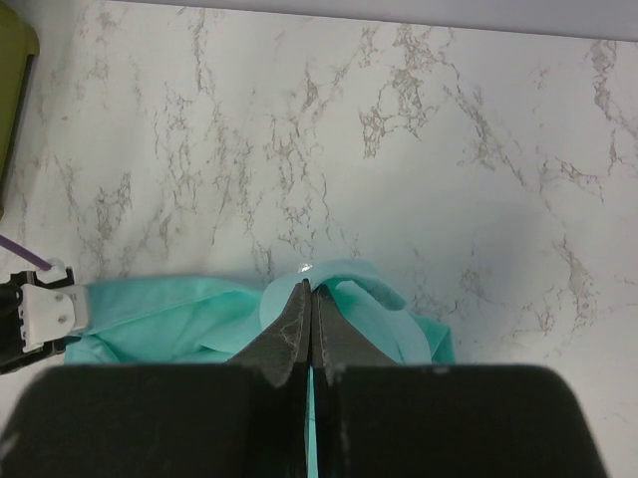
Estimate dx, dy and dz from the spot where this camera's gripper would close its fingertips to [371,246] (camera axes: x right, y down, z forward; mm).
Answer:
(55, -14, 232)

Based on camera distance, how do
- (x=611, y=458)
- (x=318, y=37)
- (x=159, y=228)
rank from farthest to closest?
(x=159, y=228), (x=318, y=37), (x=611, y=458)

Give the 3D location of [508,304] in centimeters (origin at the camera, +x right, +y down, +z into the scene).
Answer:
(16.6, 5.6, 33.5)

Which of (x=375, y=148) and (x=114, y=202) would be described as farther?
(x=114, y=202)

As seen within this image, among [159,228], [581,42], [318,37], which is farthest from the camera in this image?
[159,228]

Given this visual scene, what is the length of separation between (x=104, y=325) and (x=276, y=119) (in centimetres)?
33.8

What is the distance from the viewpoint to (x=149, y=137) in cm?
49.0

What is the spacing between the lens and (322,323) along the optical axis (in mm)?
103

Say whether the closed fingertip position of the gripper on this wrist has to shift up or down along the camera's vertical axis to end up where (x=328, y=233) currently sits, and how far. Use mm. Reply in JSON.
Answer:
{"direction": "up", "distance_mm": 27}

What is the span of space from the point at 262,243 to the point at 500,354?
254mm

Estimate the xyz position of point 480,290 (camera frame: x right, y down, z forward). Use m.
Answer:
(0.145, 0.045, 0.344)

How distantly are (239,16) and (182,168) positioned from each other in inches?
7.51

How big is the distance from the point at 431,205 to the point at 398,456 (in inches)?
13.86

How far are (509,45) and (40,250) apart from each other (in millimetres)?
630

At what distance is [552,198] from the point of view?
32.9 cm

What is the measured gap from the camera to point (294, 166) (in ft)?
1.363

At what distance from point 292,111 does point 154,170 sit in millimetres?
194

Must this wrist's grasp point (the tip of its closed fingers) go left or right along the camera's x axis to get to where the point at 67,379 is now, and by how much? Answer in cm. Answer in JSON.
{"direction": "left", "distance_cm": 2.0}

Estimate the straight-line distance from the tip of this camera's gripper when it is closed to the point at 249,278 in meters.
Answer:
0.287

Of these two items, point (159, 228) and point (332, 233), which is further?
point (159, 228)

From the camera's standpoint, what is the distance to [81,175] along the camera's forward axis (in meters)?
0.527

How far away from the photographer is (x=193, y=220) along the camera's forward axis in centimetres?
45.7

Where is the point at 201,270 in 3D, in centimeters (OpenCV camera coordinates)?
(-13.3, 3.5, 44.8)

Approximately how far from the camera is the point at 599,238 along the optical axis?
0.315m

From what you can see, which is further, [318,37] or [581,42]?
[318,37]

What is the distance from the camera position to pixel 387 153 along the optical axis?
381mm

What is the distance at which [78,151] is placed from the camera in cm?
53.3
